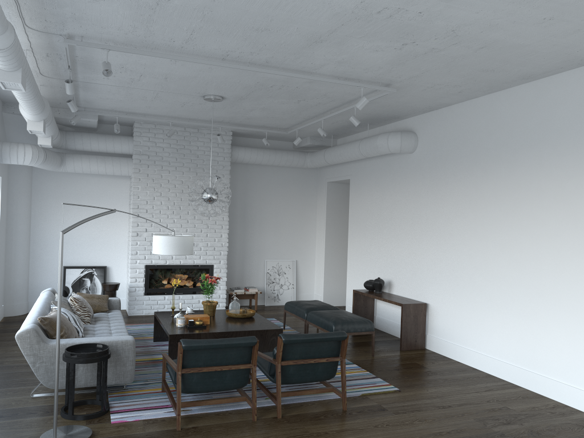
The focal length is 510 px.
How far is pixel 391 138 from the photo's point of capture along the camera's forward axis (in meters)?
7.18

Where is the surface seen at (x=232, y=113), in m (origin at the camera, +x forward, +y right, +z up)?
(7.52, -0.89, 1.56)

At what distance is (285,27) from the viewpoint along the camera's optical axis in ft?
13.4

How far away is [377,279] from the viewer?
7.59 meters

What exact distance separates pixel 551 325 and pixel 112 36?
4.96 m

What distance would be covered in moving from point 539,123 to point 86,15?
441 cm

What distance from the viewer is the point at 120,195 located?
8863 mm

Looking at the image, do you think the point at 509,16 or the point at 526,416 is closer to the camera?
the point at 509,16

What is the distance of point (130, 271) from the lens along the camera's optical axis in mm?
8368

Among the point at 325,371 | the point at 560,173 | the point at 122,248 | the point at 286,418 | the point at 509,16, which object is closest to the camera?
the point at 509,16

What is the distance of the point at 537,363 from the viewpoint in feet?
16.9

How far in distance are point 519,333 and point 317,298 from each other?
5.10m

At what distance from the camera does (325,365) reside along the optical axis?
454 cm

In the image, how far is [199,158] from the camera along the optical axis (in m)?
8.78

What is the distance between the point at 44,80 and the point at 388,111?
14.4ft

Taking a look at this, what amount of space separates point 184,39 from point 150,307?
208 inches

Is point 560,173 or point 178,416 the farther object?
point 560,173

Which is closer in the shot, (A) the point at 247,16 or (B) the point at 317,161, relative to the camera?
(A) the point at 247,16

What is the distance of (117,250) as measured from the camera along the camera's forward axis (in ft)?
29.0

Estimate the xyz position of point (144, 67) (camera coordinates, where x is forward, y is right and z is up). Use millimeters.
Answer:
(5313, -1549, 1591)

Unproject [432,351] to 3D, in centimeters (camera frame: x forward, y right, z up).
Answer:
(670, 186, -175)

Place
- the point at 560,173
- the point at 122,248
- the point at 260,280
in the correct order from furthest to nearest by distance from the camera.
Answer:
the point at 260,280, the point at 122,248, the point at 560,173

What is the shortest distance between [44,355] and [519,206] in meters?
4.89
